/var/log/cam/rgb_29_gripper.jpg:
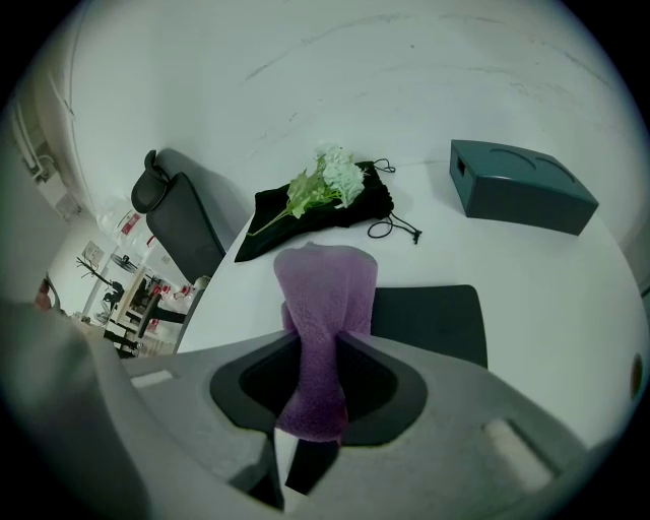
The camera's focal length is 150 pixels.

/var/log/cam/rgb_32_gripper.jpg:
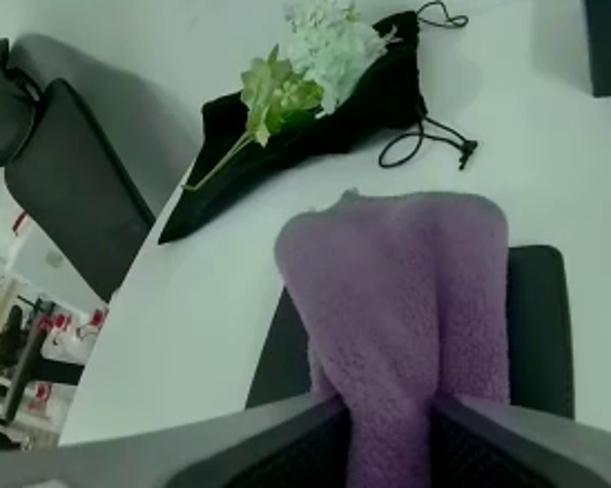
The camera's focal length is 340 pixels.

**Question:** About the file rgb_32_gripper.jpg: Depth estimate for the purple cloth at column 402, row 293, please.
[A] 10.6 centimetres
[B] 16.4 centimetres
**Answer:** [A]

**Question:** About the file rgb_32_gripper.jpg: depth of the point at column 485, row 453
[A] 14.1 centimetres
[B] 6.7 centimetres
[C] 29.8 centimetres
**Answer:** [B]

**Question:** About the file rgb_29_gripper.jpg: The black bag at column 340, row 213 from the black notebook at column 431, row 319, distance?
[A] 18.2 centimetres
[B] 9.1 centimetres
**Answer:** [A]

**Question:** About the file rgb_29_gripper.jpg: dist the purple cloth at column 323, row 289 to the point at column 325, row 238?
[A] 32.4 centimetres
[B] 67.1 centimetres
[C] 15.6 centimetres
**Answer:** [C]

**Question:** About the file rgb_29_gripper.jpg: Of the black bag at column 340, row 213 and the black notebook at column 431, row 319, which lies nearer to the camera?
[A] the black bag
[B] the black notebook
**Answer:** [B]

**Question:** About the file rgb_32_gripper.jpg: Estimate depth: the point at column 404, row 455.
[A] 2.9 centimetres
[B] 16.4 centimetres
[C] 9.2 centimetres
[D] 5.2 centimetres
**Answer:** [C]

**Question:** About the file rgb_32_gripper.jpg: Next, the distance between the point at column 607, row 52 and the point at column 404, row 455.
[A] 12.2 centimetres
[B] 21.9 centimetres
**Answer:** [B]

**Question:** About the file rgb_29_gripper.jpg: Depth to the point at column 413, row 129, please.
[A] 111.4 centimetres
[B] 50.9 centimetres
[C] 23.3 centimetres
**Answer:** [C]

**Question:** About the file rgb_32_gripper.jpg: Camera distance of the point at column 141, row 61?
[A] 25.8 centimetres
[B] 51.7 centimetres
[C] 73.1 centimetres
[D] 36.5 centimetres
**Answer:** [B]

